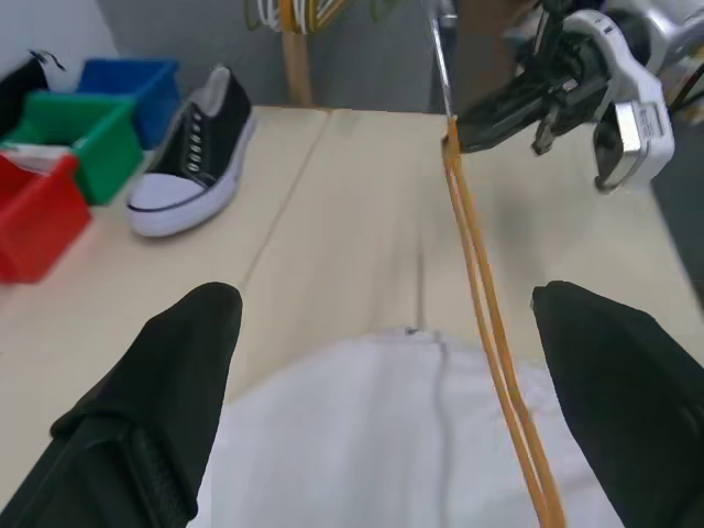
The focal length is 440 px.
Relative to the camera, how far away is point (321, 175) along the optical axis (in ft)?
1.668

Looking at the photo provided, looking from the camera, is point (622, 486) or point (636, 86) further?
point (636, 86)

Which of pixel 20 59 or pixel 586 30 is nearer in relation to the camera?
pixel 586 30

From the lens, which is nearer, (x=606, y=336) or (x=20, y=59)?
(x=606, y=336)

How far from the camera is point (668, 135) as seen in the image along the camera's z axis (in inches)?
9.21

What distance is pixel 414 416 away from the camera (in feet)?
0.868

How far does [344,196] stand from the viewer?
18.88 inches

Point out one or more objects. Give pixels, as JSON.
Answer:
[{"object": "hanger", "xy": [484, 307]}]

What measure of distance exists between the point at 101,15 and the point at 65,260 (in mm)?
462

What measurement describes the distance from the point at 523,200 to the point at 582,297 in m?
0.401

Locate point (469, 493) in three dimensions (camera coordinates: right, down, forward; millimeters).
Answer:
(66, 129, 242)

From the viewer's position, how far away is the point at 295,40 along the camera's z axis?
0.603 metres

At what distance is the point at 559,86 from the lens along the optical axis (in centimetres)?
25.5

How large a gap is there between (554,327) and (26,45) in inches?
28.21

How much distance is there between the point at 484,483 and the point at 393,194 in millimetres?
310

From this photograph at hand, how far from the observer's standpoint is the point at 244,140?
545mm

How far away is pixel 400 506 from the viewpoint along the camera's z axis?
240mm

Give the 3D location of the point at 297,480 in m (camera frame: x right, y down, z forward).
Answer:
(-0.032, 0.127, 0.254)
